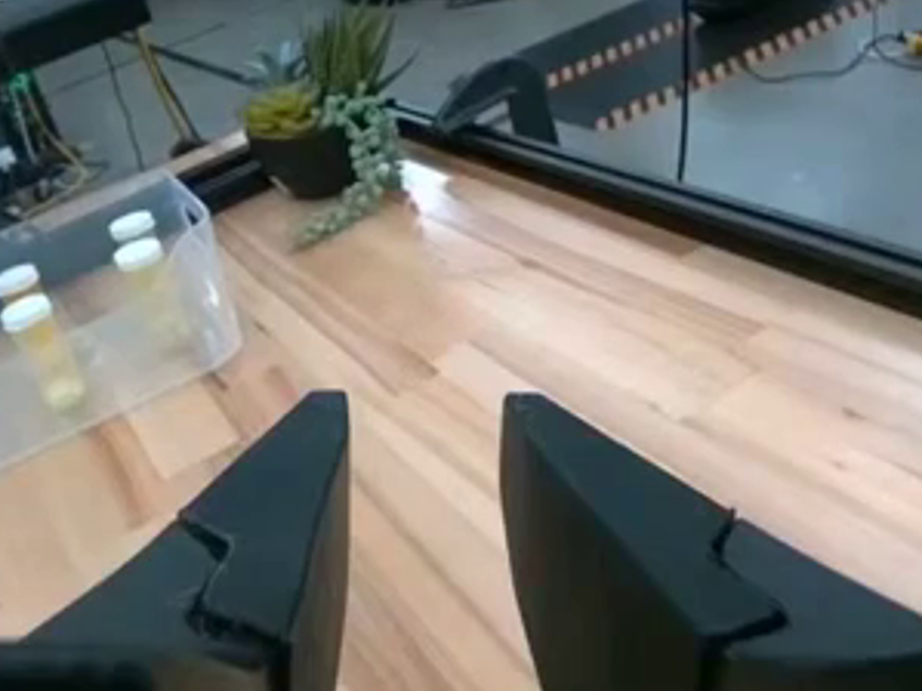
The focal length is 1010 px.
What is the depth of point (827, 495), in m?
0.339
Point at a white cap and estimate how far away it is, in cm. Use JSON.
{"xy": [140, 254], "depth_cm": 55.7}
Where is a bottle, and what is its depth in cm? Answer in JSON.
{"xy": [29, 325], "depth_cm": 53.0}
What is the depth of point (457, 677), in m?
0.317
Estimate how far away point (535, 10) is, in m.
4.170
